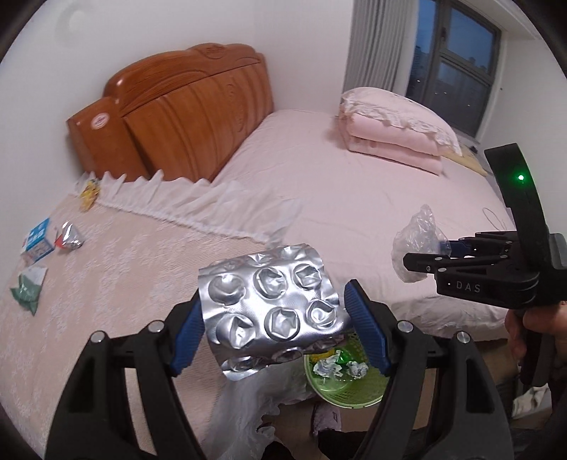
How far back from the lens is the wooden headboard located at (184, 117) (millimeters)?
632
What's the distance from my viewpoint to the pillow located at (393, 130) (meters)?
0.945
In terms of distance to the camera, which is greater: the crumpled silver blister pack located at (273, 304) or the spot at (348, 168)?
spot at (348, 168)
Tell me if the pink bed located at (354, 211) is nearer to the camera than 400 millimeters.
nope
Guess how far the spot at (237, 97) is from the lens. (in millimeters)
949
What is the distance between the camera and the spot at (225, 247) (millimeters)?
278
